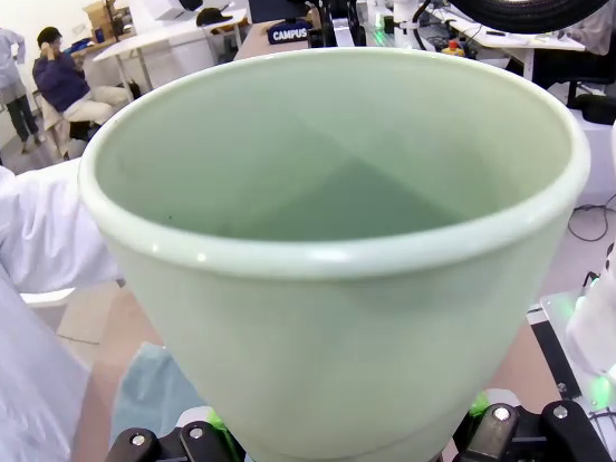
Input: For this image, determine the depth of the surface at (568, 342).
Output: Close to 55.4 cm.
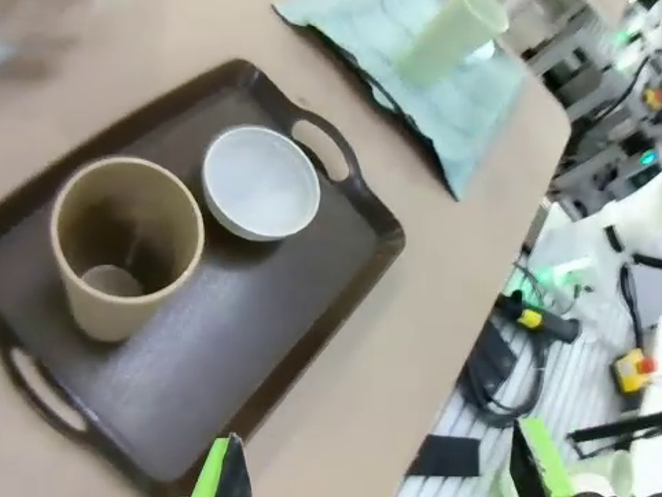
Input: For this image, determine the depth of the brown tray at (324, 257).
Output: Close to 51.9 cm.
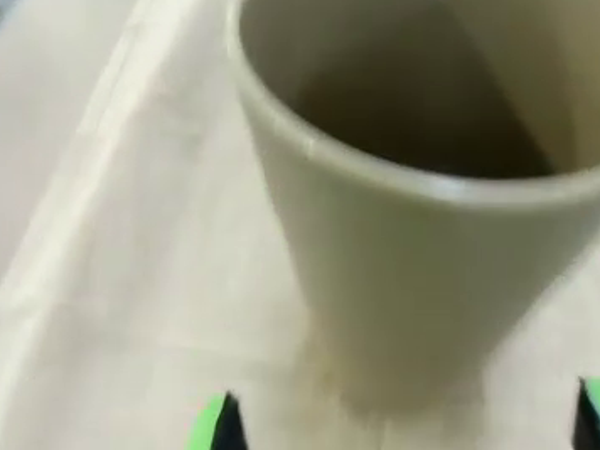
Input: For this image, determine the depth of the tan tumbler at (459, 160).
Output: Close to 17.7 cm.
